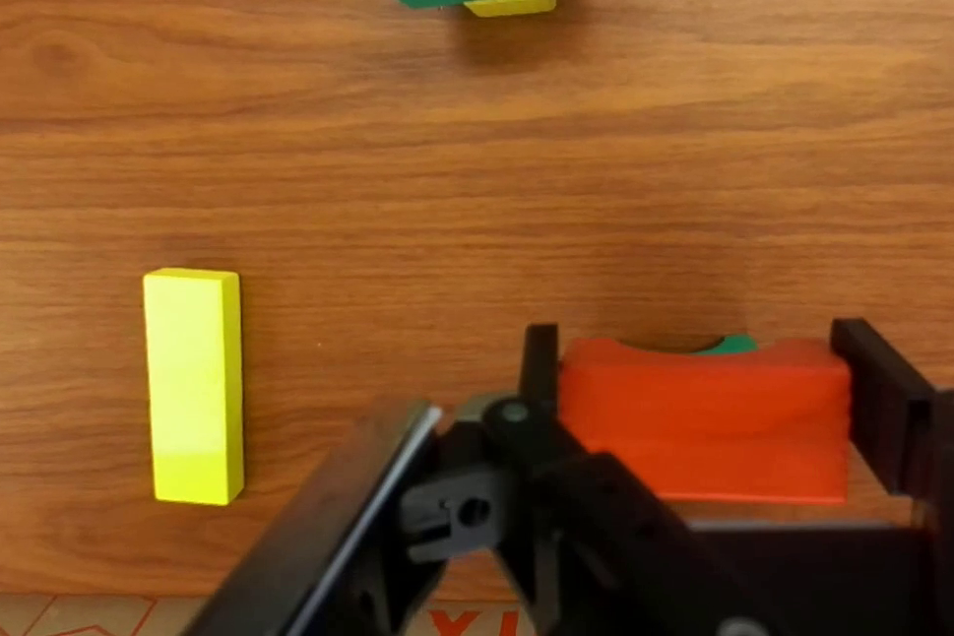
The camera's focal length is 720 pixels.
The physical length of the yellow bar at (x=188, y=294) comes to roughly 94 mm.
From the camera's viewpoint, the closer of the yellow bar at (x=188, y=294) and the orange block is the orange block.
